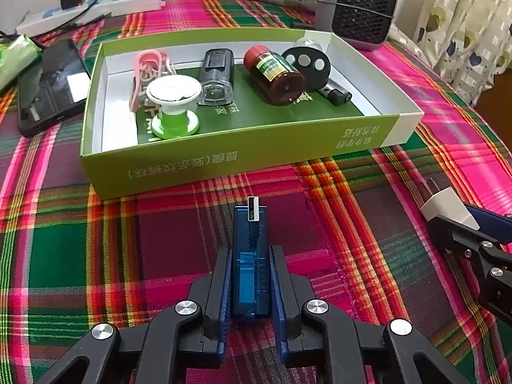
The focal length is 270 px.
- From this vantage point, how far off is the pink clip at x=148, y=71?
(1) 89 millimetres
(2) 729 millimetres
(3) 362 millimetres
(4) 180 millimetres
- (4) 180 millimetres
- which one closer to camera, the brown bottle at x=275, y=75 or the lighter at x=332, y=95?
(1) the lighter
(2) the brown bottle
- (2) the brown bottle
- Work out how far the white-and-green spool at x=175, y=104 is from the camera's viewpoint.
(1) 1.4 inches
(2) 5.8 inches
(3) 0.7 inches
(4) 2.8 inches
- (2) 5.8 inches
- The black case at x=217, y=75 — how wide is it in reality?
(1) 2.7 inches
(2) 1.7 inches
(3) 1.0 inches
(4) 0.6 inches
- (3) 1.0 inches
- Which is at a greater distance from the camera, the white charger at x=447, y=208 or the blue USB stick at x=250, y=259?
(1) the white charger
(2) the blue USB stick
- (1) the white charger
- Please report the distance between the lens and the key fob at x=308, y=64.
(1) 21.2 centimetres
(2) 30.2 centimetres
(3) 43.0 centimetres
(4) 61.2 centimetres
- (1) 21.2 centimetres
